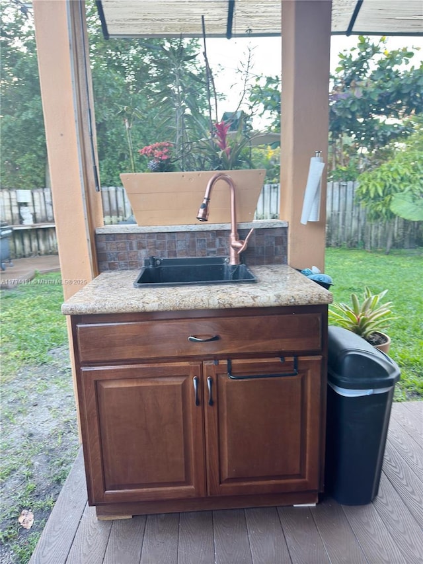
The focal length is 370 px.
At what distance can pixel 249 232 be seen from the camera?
5.76 feet

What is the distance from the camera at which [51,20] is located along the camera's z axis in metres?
1.58

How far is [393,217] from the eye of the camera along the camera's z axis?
149 inches

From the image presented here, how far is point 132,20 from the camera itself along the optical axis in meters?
1.88

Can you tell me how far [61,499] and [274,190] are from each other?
2088 millimetres

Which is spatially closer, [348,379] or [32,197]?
[348,379]

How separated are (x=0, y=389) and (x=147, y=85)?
84.4 inches

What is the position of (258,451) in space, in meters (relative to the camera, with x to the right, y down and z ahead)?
(0.17, 0.62, 1.35)

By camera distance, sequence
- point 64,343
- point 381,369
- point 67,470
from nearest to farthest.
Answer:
point 381,369, point 67,470, point 64,343

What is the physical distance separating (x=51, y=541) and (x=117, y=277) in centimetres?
101

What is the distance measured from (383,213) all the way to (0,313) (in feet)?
12.6

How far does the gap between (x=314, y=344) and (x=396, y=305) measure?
2.59m

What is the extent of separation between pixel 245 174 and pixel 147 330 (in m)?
0.91

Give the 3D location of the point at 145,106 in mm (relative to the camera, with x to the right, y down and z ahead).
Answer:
(-361, -961, 2041)

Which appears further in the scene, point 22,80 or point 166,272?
point 22,80

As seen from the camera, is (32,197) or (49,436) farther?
(32,197)

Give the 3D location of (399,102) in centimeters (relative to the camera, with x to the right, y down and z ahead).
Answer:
(178, -170, 353)

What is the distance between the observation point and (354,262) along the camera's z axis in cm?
397

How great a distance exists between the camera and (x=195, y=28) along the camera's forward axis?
1931mm

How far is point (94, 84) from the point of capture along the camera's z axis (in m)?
2.32

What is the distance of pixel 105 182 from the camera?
2.26 metres

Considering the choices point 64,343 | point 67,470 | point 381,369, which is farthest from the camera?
point 64,343

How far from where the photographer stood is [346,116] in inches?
139
